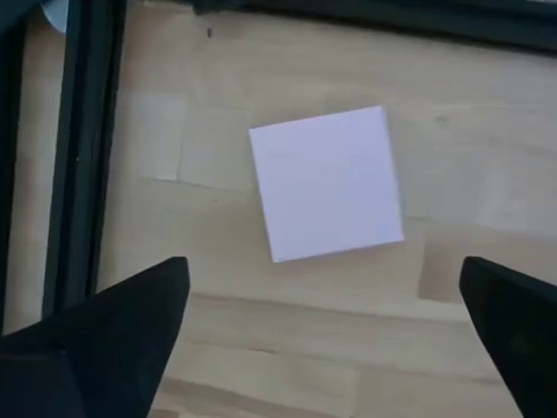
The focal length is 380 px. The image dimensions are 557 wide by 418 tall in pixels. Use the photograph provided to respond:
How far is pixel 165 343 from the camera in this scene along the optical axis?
9.2 centimetres

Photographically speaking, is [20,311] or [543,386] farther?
[20,311]

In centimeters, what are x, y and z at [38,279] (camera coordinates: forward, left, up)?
(22.3, 14.2, -4.1)

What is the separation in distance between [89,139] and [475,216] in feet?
0.716

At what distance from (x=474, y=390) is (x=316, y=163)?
0.552ft

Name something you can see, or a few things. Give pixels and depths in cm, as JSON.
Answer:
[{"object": "black frame rails", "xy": [87, 138], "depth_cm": 20.2}]

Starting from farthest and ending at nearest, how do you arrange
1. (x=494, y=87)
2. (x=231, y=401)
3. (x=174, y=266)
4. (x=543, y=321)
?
(x=231, y=401), (x=494, y=87), (x=174, y=266), (x=543, y=321)

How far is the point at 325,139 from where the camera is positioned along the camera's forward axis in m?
0.207

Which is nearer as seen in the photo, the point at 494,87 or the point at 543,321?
the point at 543,321

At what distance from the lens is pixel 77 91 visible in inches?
7.79

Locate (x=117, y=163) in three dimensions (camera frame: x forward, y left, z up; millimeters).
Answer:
(217, 92, 26)

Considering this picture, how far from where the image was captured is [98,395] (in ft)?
0.217

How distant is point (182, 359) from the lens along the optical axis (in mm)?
226

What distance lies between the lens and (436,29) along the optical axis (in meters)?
0.198

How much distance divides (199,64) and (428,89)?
0.422ft

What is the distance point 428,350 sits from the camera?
8.71 inches

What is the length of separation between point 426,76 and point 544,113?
71 mm

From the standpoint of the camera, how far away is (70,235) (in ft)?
0.676
